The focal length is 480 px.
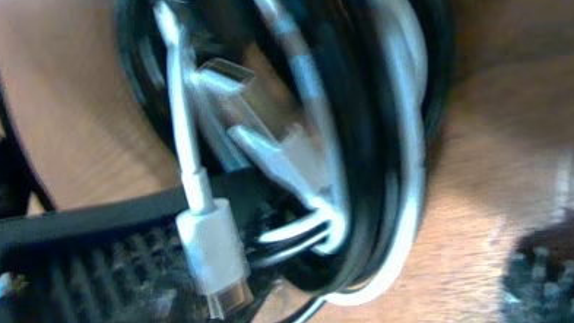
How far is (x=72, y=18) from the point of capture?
0.709ft

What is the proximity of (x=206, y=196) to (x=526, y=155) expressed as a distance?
0.060m

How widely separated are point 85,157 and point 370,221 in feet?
0.762

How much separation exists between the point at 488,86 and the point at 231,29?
0.046 meters

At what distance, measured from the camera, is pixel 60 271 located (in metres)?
0.116

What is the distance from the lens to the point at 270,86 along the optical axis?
0.254 ft

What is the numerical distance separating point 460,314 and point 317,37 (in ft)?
0.243

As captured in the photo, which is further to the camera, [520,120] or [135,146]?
[135,146]

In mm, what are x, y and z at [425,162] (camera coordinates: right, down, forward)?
(30, 0, 98)

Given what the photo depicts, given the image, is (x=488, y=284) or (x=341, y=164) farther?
(x=488, y=284)

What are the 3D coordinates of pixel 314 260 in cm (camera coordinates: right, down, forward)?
(0.6, 2.1, 10.2)

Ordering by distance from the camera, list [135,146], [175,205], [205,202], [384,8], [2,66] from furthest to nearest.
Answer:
[2,66] > [135,146] > [175,205] > [205,202] > [384,8]

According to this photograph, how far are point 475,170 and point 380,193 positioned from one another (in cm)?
2.2

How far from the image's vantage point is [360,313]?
139mm

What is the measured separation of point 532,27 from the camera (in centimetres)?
7.1

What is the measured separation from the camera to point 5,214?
17.1 centimetres

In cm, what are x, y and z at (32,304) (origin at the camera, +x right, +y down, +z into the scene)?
(-5.4, 3.0, 11.0)

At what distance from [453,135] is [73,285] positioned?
0.090m

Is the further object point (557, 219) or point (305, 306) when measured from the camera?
point (305, 306)

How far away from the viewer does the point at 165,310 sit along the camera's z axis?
0.081 metres

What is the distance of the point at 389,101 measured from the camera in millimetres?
77

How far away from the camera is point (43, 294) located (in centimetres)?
11.3

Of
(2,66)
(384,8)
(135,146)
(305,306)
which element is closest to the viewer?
(384,8)
